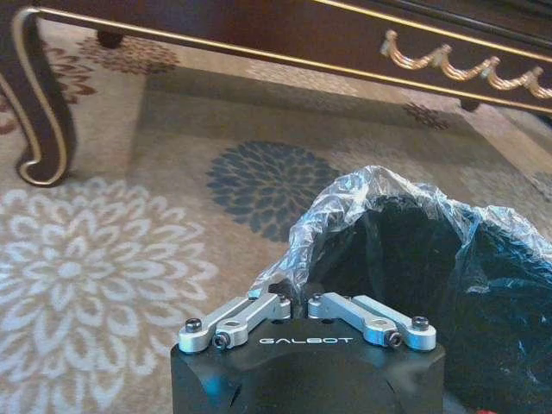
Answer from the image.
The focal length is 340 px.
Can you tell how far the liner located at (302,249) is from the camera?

8.2 inches

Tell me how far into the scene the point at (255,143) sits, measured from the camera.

36.4 inches

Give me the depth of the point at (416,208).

10.2 inches

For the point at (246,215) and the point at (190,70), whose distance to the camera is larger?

the point at (190,70)

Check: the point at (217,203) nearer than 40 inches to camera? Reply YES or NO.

YES

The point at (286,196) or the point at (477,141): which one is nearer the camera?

the point at (286,196)

